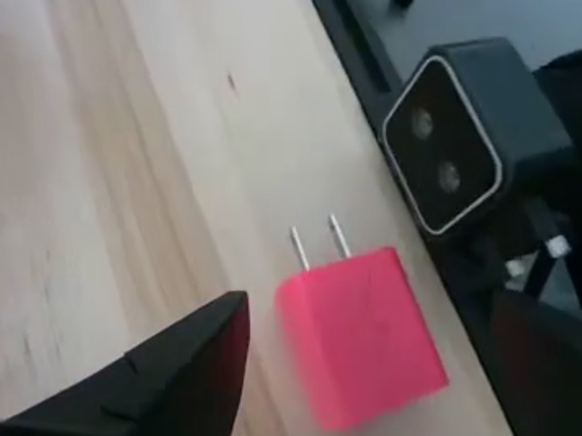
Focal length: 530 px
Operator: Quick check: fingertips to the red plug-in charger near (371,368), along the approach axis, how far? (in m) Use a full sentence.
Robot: Counting only the direction the gripper points, the red plug-in charger near (371,368) is ahead of the jaw tips by 0.008 m.
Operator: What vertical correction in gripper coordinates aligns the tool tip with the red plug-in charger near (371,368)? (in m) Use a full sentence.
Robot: The gripper's vertical error to the red plug-in charger near (371,368), expressed in its own frame, is 0.020 m down.
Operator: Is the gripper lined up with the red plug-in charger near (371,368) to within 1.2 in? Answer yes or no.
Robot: yes
